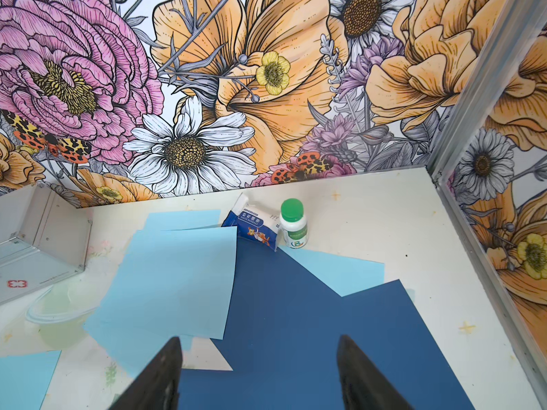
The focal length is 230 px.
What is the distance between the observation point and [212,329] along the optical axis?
413 millimetres

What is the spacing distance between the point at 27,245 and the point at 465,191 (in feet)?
2.970

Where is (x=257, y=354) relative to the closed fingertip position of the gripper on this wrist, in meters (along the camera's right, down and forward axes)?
(-0.022, 0.183, 0.288)

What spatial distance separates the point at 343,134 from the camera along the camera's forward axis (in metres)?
0.509

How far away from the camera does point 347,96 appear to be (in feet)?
1.463

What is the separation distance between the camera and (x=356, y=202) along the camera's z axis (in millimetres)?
523

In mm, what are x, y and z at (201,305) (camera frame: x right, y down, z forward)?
(-144, 187, 442)

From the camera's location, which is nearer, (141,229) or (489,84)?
(489,84)

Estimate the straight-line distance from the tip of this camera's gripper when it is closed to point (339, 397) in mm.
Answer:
339

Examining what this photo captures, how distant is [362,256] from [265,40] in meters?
0.391

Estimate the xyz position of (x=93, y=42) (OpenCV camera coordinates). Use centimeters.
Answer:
(-28.8, -24.1, 35.8)

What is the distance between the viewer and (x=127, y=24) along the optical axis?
344 mm

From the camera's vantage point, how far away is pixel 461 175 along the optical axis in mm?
521

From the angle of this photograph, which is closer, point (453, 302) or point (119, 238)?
point (453, 302)

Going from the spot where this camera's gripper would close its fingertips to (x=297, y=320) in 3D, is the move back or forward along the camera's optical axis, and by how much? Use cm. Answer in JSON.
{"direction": "forward", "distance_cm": 31.0}

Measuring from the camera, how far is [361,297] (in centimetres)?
41.1

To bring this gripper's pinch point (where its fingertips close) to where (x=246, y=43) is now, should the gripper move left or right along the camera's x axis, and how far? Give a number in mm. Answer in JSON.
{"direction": "left", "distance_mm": 39}

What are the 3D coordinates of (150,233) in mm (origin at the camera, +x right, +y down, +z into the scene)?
(-314, 69, 564)

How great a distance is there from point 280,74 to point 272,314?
39.8 cm

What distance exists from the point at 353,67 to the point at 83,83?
0.478 meters

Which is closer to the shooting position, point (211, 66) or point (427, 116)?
point (211, 66)

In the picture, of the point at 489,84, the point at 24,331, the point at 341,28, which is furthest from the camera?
the point at 24,331

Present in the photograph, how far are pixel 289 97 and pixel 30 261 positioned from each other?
62.8cm

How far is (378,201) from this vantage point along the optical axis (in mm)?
517

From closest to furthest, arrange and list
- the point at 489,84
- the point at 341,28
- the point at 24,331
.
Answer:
the point at 341,28, the point at 489,84, the point at 24,331

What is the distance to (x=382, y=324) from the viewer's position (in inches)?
15.13

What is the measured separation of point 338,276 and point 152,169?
0.491 m
